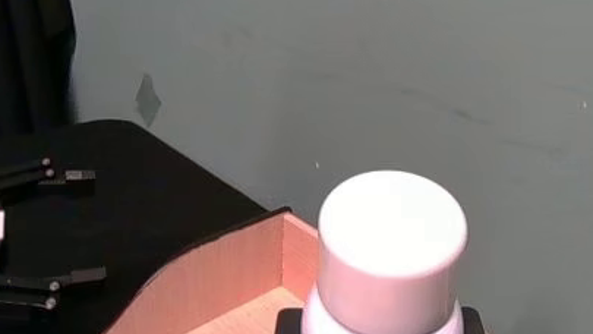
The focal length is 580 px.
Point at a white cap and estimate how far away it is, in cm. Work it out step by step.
Pixel: (385, 251)
Opposite edges: (321, 253), (459, 257)
Size in pixels = √((459 − 321)² + (257 − 253)²) = 138 px
True size ≈ 2.9 cm
Depth = focal length × true size / size in pixels = 580 × 2.9 / 138 = 12.2 cm
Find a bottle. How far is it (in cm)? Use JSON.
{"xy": [381, 315], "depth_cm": 12.4}
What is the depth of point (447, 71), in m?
0.427
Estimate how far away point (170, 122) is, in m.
0.755
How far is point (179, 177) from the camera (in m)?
0.684
